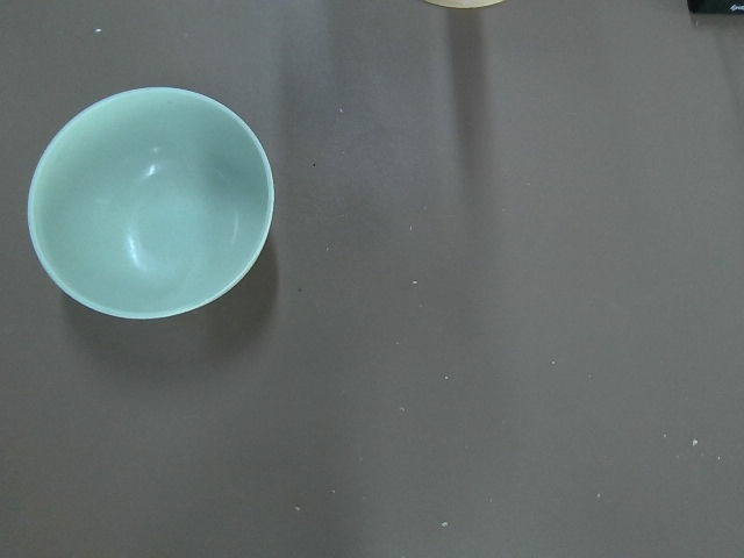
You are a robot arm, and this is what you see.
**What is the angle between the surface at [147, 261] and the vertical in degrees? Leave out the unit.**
77

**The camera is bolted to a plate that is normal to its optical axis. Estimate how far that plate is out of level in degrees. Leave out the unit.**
12

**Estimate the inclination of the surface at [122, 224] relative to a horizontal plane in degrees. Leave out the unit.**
30

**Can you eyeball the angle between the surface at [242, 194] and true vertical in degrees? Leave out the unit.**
33

